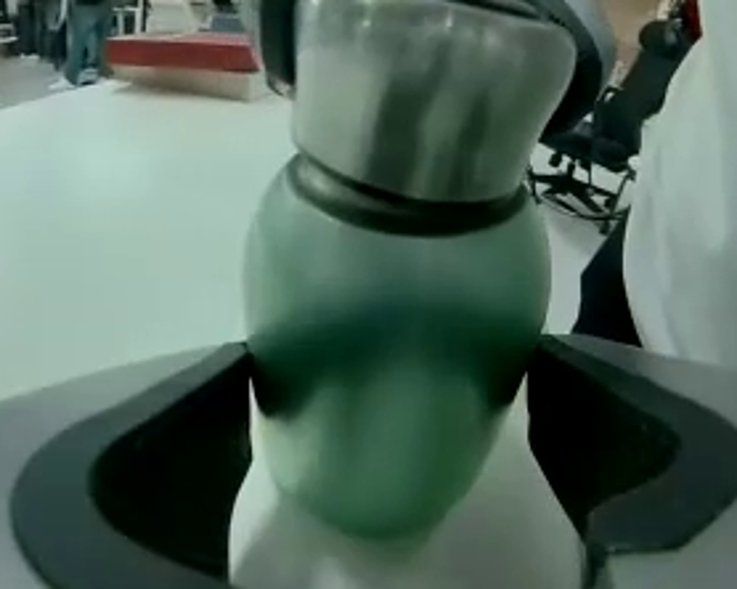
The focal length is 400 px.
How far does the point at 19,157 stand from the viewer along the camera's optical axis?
28.4 cm

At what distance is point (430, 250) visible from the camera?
78mm

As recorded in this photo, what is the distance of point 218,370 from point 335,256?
44 millimetres

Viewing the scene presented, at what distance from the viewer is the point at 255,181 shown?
0.983 ft

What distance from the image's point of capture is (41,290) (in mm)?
183

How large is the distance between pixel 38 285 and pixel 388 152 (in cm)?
21.4

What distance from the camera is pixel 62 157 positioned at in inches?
11.52

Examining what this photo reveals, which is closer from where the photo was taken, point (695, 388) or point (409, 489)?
point (695, 388)

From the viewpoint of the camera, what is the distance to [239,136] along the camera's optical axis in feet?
1.206

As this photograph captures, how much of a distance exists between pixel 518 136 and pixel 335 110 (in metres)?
0.036

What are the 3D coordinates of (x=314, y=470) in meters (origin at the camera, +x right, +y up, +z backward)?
(-0.016, -0.052, -0.121)

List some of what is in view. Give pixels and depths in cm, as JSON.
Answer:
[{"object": "steel lid", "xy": [422, 72], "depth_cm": 5.8}]

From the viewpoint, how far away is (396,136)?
0.218ft

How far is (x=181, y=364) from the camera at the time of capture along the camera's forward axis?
0.100 metres

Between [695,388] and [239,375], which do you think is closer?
[695,388]

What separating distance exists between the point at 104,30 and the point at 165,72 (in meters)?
4.003

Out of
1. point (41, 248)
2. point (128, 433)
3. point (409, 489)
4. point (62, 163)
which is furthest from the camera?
point (62, 163)

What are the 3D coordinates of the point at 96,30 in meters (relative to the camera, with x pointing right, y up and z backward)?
(-2.742, 2.324, -2.884)
